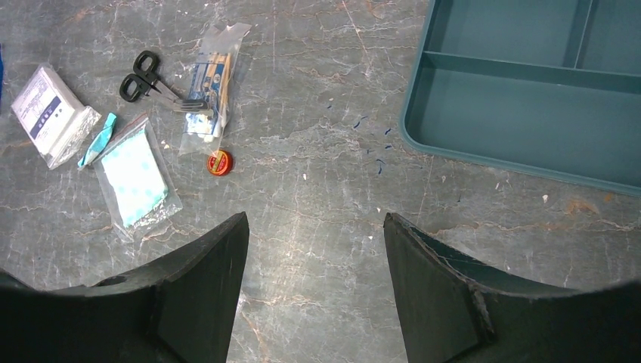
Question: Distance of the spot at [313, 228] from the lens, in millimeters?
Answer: 290 mm

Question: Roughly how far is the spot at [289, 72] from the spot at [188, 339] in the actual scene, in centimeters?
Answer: 27.7 cm

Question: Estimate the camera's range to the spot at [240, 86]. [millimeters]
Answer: 331 mm

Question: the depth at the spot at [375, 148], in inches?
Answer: 11.1 in

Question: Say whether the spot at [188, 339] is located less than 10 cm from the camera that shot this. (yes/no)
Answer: yes

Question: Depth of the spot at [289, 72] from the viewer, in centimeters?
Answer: 31.6 cm

